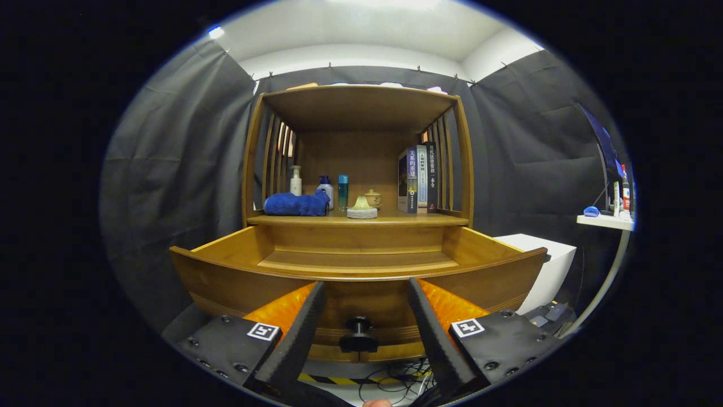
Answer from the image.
Q1. how far between the desk at (361, 218) and the small teapot at (372, 198)
(in cm) Digits only.
A1. 26.1

Q2. I need to know if the blue towel at (297, 204) is closer than 27 cm to the camera. Answer yes or no.
A2. no

Q3. Is the desk at (361, 218) located more distant from the camera compared to the small teapot at (372, 198)? Answer yes or no.
A3. no

Q4. How far away from the viewer does the spot at (506, 188) sit? (in cm) Digits only.
A4. 117.9

Q5. is the spot at (397, 187) further away than 36 cm from cam
Answer yes or no.
A5. yes

